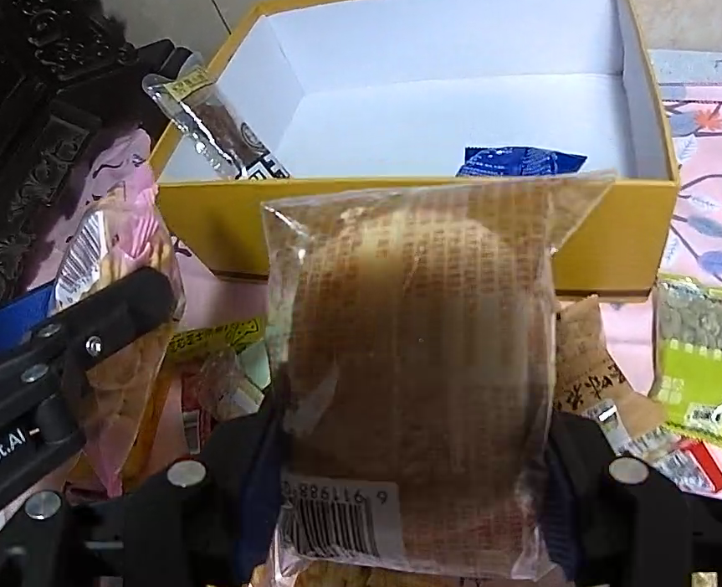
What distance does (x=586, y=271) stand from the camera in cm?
26.7

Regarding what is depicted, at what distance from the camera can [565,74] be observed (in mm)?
380

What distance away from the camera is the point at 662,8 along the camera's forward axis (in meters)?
0.349

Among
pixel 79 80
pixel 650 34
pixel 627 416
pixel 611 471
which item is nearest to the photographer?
pixel 611 471

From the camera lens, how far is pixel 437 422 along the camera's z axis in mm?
97

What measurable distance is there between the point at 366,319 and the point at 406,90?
1.249 feet

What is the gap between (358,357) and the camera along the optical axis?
104 millimetres

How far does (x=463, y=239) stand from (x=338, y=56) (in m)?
0.390

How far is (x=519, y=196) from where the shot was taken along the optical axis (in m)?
0.108

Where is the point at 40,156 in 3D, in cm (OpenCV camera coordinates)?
(-36.5, -14.3, 48.4)

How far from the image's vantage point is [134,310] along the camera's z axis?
16.4cm

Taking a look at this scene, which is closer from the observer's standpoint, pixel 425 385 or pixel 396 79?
pixel 425 385

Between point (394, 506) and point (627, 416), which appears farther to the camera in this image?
point (627, 416)

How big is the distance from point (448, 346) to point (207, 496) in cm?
5.3

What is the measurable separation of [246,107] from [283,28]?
0.279ft

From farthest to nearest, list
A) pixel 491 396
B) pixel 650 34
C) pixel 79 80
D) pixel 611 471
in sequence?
pixel 79 80
pixel 650 34
pixel 491 396
pixel 611 471

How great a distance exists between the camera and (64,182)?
497 mm

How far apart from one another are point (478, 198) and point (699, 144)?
326 millimetres

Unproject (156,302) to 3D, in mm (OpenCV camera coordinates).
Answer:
(-72, 4, 172)

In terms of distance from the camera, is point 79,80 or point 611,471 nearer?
point 611,471

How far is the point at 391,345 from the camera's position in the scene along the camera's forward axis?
10.2 centimetres

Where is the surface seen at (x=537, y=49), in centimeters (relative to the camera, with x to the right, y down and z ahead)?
(14.3, -19.9, 37.0)

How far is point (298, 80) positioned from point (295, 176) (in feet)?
0.372
